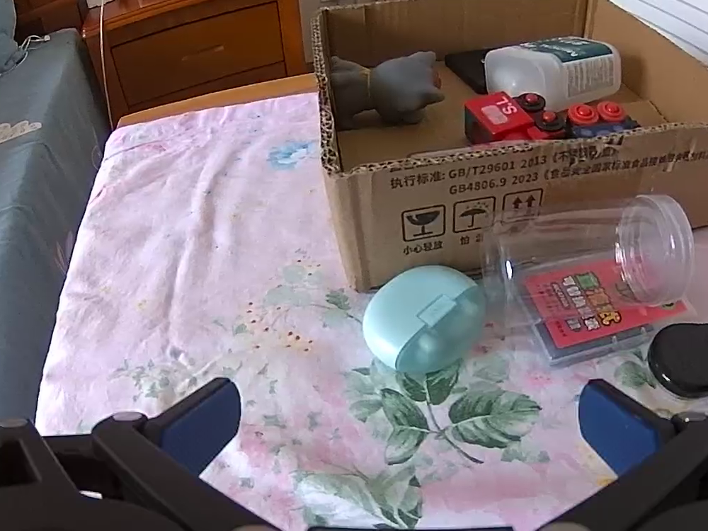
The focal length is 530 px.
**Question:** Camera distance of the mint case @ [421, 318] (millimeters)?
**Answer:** 230mm from the camera.

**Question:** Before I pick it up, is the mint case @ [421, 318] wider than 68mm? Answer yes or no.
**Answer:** No.

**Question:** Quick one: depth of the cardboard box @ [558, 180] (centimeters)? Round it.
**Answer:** The camera is 24cm from the cardboard box @ [558, 180].

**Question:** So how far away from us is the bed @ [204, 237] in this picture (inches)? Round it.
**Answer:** The bed @ [204, 237] sits about 12in away.

